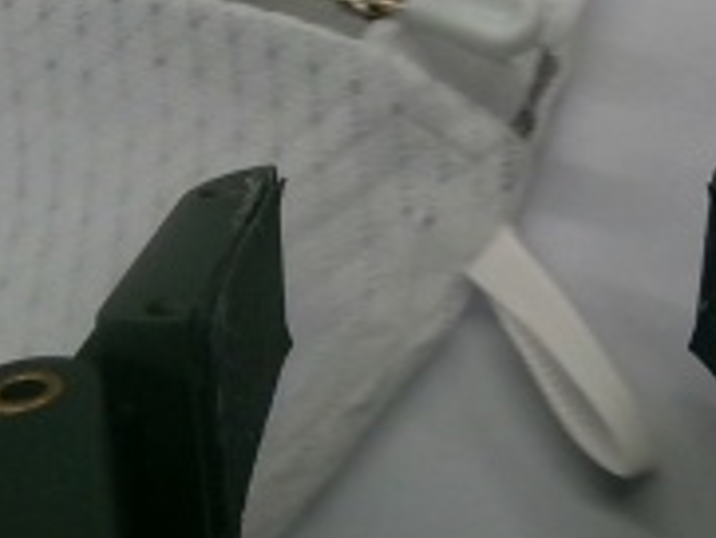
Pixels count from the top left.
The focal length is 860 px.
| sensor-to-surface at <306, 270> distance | 13.8 cm |
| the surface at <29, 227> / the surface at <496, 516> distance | 9.3 cm |
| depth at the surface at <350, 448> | 13.4 cm |
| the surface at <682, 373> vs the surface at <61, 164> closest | the surface at <682, 373> |
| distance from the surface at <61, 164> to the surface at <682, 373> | 11.3 cm |
